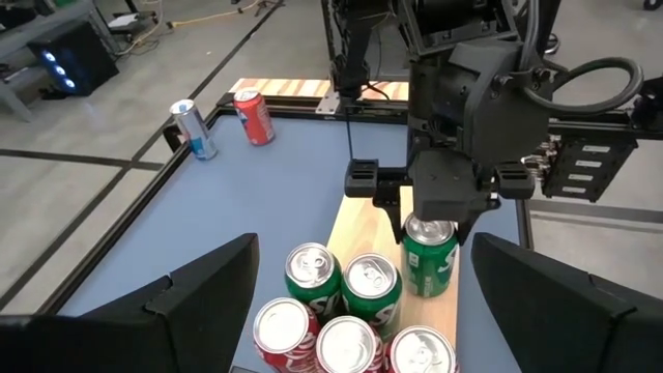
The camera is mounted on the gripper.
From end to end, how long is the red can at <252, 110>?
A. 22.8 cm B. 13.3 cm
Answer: B.
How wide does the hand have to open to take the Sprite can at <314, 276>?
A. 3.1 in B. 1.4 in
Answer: A.
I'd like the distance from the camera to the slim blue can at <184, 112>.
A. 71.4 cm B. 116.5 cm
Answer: A.
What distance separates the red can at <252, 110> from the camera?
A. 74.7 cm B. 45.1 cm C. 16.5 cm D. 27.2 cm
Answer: A.
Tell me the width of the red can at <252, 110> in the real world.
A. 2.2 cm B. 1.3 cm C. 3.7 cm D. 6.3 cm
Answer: D.
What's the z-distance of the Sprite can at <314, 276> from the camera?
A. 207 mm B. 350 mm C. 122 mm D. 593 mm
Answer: B.
